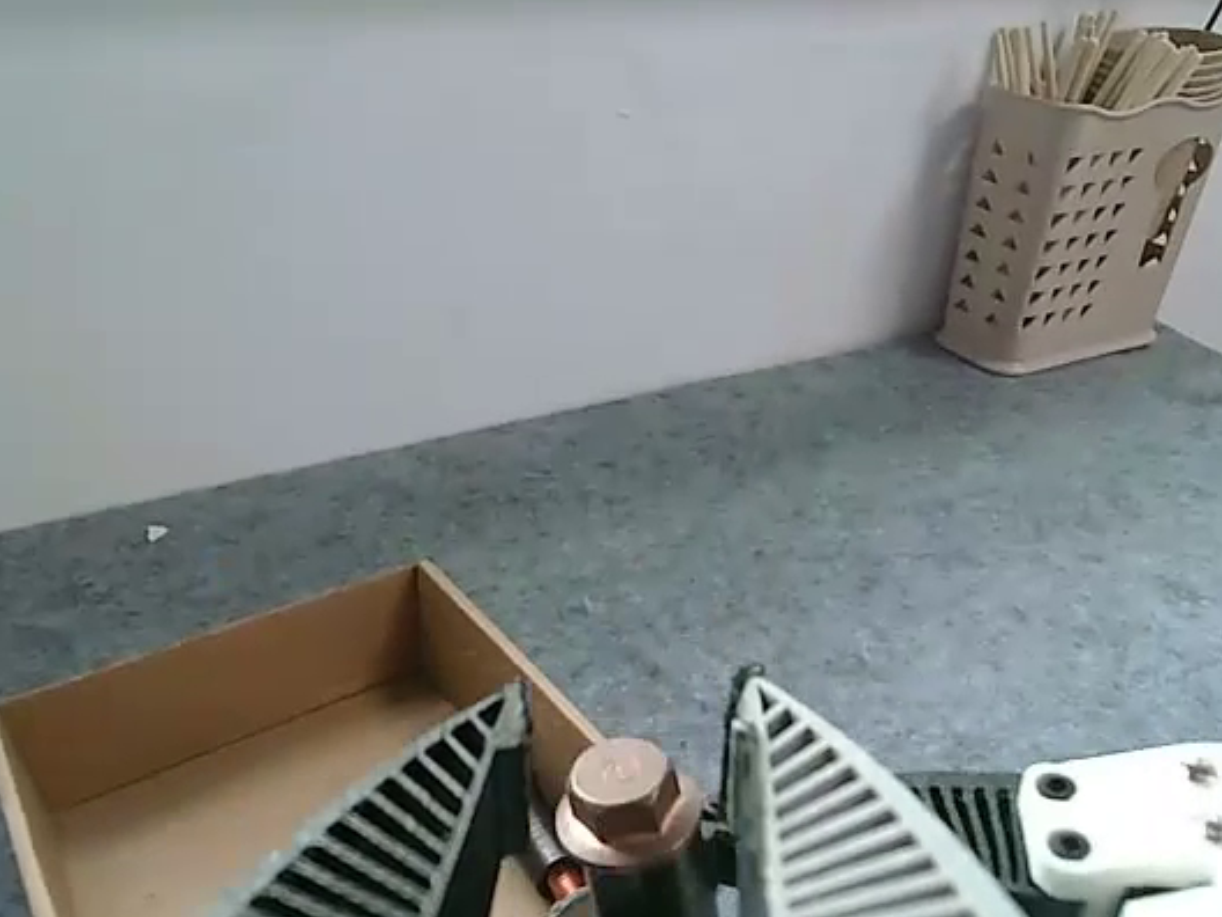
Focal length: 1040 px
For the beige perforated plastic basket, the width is 13.6 cm.
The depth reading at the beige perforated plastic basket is 60.6 cm.
